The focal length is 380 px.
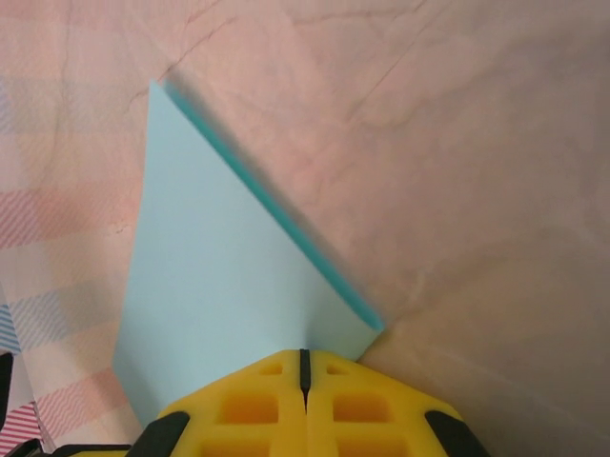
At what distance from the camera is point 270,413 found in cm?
7.1

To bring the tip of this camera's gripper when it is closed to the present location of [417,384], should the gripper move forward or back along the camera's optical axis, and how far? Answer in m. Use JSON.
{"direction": "back", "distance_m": 0.019}

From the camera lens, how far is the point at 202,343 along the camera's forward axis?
0.444ft

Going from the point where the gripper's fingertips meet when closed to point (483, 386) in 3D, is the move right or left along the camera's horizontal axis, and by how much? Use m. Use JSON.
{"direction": "right", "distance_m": 0.030}

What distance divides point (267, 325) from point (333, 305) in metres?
0.03

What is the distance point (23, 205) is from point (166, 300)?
0.786ft

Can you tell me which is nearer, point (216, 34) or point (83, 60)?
point (216, 34)

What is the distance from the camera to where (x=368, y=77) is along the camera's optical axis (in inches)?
2.61

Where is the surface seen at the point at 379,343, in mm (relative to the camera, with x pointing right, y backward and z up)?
(17, -78, -24)

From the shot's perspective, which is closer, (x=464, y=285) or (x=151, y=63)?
(x=464, y=285)

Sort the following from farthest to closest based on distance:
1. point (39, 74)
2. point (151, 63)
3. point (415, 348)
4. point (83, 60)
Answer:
point (39, 74), point (83, 60), point (151, 63), point (415, 348)

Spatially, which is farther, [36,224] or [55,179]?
[36,224]

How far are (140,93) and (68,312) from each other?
0.733 feet

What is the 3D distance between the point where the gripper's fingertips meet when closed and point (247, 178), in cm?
5.1

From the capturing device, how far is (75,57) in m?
0.16

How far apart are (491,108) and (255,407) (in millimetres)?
65

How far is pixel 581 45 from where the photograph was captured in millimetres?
46

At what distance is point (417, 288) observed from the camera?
0.07m

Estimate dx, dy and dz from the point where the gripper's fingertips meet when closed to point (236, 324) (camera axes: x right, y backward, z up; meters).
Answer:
(-0.021, -0.023, 0.006)

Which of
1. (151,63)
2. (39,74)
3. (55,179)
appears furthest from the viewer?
(55,179)

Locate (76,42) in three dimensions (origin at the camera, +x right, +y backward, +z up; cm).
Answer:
(-9.2, -15.3, 7.7)

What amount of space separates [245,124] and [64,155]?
0.508ft

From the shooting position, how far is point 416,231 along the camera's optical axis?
0.219ft

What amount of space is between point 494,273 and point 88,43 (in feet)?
0.54

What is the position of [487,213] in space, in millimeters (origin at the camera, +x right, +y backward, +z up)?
(29, -58, 3)

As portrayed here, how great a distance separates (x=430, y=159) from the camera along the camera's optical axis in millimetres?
62

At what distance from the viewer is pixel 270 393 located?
0.227ft
